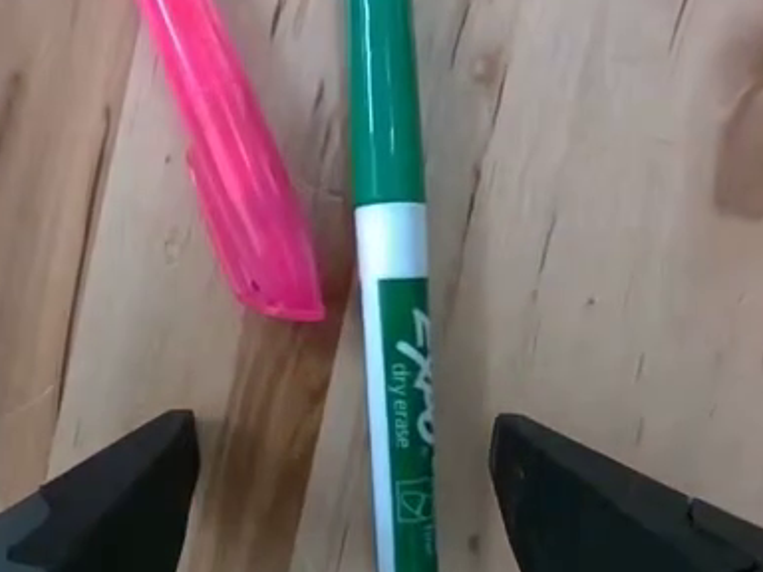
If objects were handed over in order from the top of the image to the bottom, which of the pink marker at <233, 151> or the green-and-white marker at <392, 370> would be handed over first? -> the pink marker
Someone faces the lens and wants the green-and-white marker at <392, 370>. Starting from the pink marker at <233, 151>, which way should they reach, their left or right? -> left
